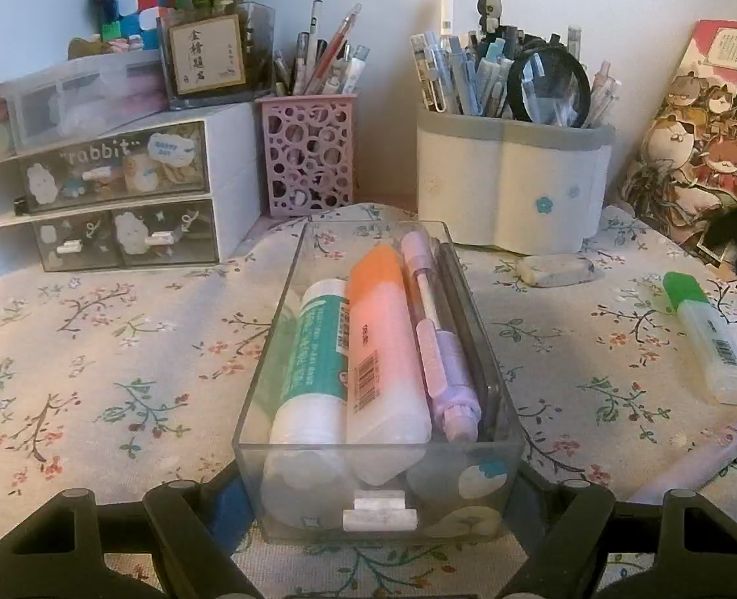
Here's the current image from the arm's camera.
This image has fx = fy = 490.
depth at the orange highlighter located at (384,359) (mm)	144
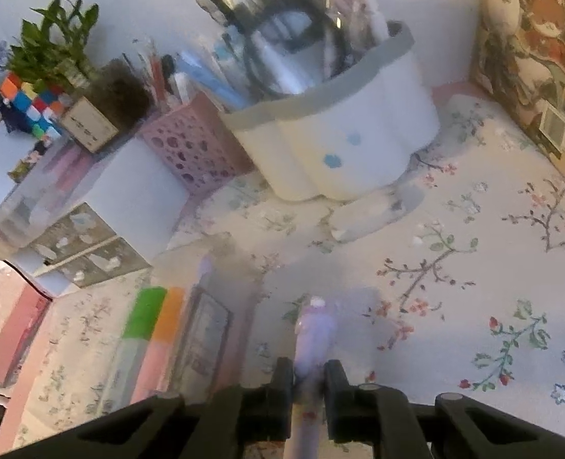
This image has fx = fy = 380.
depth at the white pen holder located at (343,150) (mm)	233
